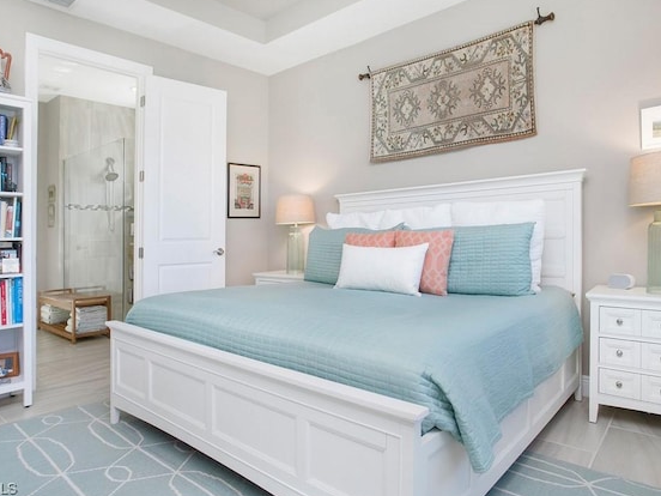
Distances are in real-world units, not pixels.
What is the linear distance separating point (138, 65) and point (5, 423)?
268 centimetres

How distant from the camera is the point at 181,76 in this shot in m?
3.91

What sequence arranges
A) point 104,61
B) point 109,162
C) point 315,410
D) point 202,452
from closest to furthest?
point 315,410
point 202,452
point 104,61
point 109,162

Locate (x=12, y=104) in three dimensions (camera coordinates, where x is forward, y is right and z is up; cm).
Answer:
(259, -184, 83)

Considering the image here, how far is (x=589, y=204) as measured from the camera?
275 cm

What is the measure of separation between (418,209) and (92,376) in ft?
8.52

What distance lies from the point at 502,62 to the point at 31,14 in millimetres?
3158

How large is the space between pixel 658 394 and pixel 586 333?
0.62 metres

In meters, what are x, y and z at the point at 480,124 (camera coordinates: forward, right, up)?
(3.13, 1.02, 0.84)

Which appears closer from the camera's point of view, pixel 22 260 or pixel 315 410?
pixel 315 410

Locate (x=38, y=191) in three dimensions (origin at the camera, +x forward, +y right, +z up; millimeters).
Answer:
(5318, -3454, 674)

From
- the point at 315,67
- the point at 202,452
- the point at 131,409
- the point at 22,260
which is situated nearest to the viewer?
the point at 202,452

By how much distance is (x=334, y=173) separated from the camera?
13.4 feet

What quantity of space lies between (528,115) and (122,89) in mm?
4110

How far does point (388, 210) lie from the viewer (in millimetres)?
3390

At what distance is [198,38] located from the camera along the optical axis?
3.73 metres

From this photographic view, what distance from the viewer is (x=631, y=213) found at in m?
2.61

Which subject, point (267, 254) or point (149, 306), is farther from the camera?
point (267, 254)

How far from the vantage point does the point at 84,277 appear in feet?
16.9

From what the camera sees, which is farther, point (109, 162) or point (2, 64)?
point (109, 162)

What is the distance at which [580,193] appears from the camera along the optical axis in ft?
8.91

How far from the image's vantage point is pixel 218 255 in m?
3.99

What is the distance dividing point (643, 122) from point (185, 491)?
2888mm
